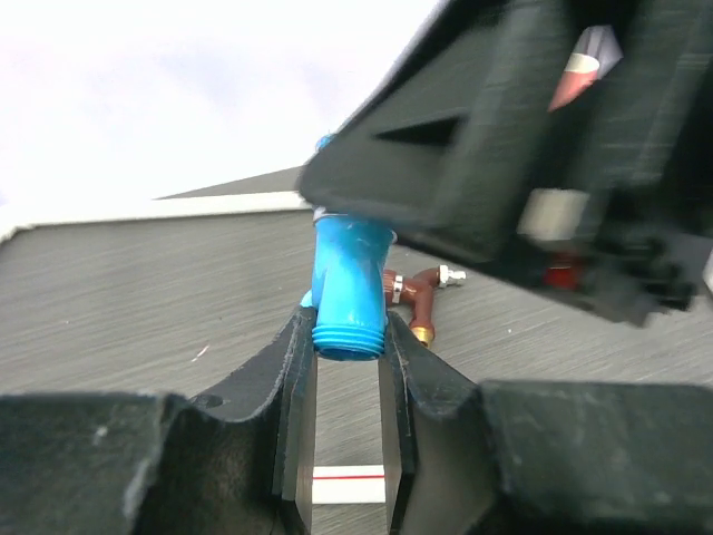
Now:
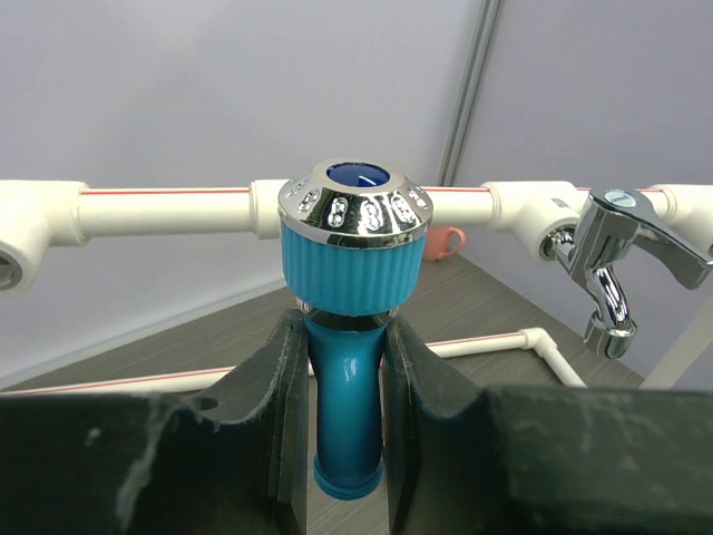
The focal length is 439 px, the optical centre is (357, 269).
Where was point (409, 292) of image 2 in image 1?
moved
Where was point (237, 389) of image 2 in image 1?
on the gripper
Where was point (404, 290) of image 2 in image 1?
moved
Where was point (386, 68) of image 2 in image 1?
out of view
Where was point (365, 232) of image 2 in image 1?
out of view
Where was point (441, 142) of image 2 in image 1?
out of view
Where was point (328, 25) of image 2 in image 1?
out of view
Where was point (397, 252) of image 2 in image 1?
moved
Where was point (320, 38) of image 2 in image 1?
out of view
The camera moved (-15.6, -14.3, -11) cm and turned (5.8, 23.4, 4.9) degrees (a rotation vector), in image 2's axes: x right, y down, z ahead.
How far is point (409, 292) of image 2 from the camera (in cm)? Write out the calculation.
In image 1: it moved, so can't triangulate
Depth by eye ≈ 11.5 cm
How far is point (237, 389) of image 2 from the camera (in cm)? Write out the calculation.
In image 1: it moves with the camera, so can't triangulate
Depth by eye ≈ 8.3 cm
